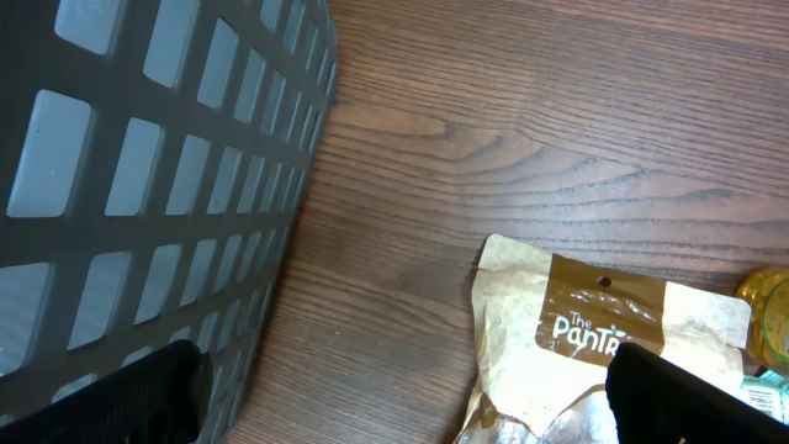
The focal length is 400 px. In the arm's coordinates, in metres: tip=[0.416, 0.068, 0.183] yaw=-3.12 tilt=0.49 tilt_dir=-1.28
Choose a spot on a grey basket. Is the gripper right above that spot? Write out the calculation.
Grey basket: pixel (168, 93)
Spot straight below the gripper: (432, 276)
Error right in the image ≈ -0.065 m
Error up in the image ≈ 0.070 m
Image right, in the arm's axes = (cos(yaw), sin(yaw)) = (cos(-3.12), sin(-3.12)) = (-1.000, -0.022)
Image up, in the arm's axes = (-sin(yaw), cos(yaw)) = (0.022, -1.000)
Move = error right * image right + error up * image up = -0.065 * (-1.000, -0.022) + 0.070 * (0.022, -1.000) = (0.067, -0.069) m
New position = tip + move = (0.416, 0.068) + (0.067, -0.069) = (0.483, -0.001) m
Length of the move = sqrt(0.067^2 + (-0.069)^2) = 0.096 m
Lined up (within 0.02 m)? 0.096 >= 0.02, so no
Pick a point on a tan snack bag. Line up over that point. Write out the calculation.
Tan snack bag: pixel (560, 307)
Spot straight below the gripper: (432, 276)
Error right in the image ≈ 0.079 m
Error up in the image ≈ -0.014 m
Image right, in the arm's axes = (cos(yaw), sin(yaw)) = (cos(-3.12), sin(-3.12)) = (-1.000, -0.022)
Image up, in the arm's axes = (-sin(yaw), cos(yaw)) = (0.022, -1.000)
Move = error right * image right + error up * image up = 0.079 * (-1.000, -0.022) + (-0.014) * (0.022, -1.000) = (-0.079, 0.012) m
New position = tip + move = (0.416, 0.068) + (-0.079, 0.012) = (0.337, 0.080) m
Length of the move = sqrt((-0.079)^2 + 0.012^2) = 0.080 m
Lined up already (within 0.02 m)? 0.080 >= 0.02, so no
